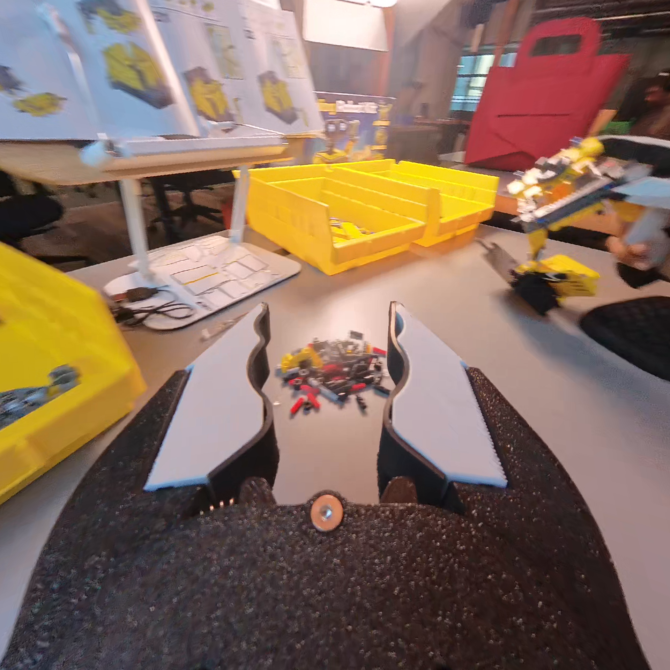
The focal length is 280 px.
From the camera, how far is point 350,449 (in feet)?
0.68

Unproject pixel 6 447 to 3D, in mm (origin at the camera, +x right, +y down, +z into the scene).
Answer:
(-171, 58, 147)

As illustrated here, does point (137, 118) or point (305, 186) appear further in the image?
point (305, 186)

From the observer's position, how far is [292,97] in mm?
353

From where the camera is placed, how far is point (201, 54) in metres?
0.28

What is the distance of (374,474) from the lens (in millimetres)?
194

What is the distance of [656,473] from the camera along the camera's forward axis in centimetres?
20.2

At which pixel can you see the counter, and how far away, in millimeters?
(453, 326), 334 millimeters

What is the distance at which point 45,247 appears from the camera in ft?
6.85

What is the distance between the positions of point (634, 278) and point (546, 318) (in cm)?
8.7

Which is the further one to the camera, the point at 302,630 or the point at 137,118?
the point at 137,118

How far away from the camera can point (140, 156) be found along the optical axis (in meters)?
0.23

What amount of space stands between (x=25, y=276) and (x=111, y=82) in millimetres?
167

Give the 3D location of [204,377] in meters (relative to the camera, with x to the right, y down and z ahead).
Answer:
(-0.041, 0.013, 0.088)

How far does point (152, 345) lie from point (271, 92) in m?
0.32

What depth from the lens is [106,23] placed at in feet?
0.72

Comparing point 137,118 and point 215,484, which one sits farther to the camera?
point 137,118

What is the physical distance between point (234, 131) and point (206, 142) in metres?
0.05
